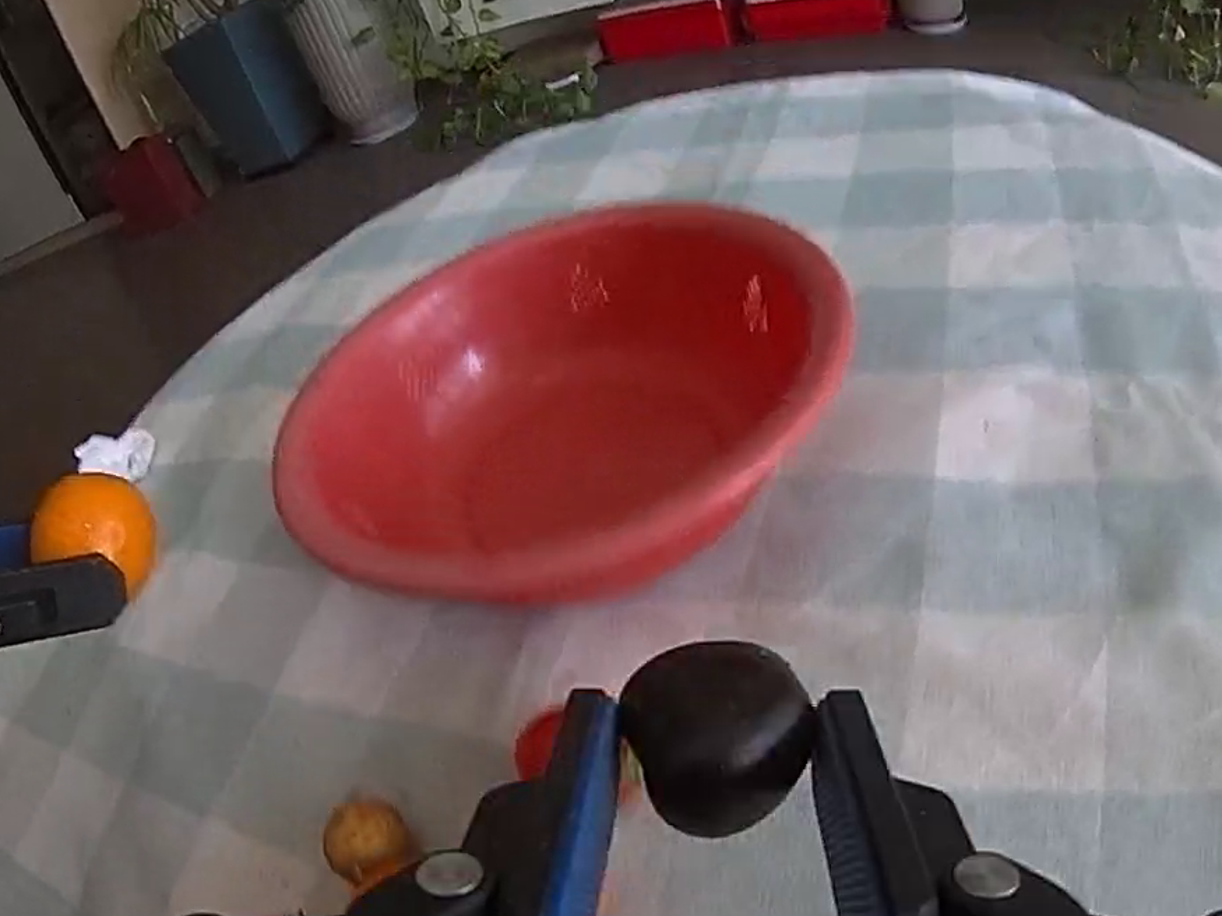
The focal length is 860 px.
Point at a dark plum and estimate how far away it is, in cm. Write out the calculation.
Pixel: (715, 737)
Edge pixels: (685, 644), (761, 818)
Apparent span = √((761 - 685)² + (818 - 644)²) = 190 px
Real span ≈ 2.7 cm
Distance from the camera = focal length × real span / apparent span = 860 × 2.7 / 190 = 12.2 cm
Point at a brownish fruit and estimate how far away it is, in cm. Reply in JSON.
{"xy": [367, 835], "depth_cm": 20.2}
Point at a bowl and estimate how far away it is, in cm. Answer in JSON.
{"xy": [556, 423], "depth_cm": 33.0}
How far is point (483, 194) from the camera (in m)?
0.507
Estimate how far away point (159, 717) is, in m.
0.273
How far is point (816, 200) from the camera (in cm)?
40.8
